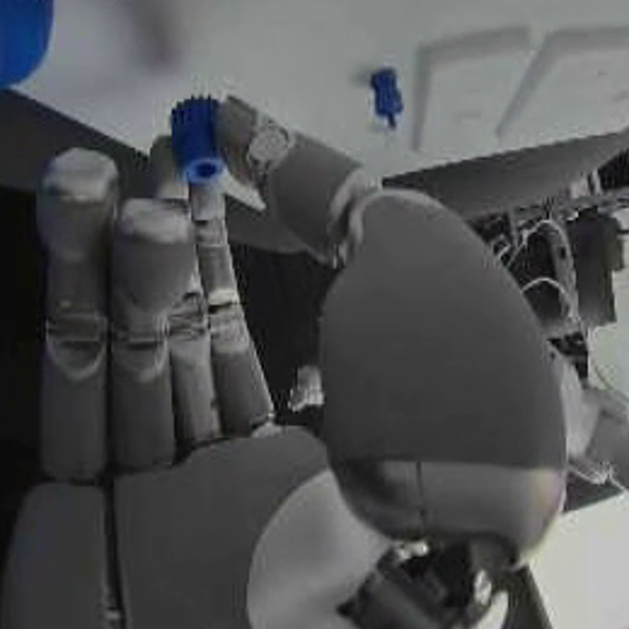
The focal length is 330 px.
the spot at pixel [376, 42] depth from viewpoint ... 4.3 in.
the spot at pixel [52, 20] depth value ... 2.4 in.
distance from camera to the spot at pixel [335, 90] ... 5.5 in.
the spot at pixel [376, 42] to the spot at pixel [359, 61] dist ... 0.5 in.
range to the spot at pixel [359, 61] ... 4.8 in.
